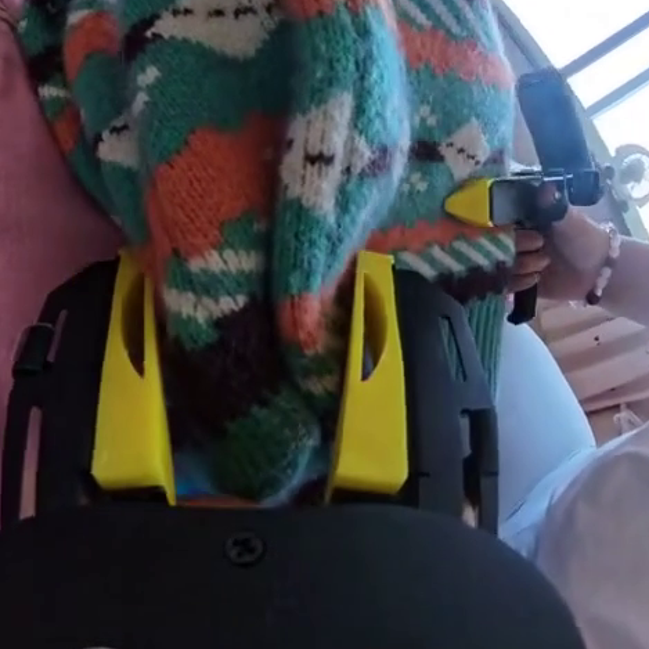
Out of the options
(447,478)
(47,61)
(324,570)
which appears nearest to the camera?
(324,570)

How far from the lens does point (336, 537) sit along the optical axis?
0.056m

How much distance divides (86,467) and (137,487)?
10 mm

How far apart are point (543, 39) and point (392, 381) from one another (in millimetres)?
2375

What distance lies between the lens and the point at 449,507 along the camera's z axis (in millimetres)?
68

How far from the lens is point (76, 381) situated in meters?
0.072

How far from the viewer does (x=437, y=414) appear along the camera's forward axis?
0.082 m

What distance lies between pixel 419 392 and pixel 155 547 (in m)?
0.059

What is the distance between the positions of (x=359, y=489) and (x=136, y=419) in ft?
0.143

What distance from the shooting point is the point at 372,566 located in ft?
0.173

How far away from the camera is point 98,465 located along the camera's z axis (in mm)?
62

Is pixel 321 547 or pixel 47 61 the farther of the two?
pixel 47 61

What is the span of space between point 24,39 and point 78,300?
146 mm

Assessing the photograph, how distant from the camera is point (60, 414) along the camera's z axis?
6.6 cm

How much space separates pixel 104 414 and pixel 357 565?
0.173 ft

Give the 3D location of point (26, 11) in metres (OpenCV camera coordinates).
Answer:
(-0.138, -0.142, 0.106)

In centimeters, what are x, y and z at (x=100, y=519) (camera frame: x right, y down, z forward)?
(-3.3, 3.2, 5.1)

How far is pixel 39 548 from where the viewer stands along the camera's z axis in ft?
0.146

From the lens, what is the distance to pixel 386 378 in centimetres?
8.5

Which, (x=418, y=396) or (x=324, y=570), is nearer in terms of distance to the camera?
(x=324, y=570)

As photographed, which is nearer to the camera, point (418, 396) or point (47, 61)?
point (418, 396)

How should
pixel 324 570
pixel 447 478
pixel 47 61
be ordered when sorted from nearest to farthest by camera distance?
pixel 324 570
pixel 447 478
pixel 47 61

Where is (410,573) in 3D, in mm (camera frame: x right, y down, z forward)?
(14, 37, 53)
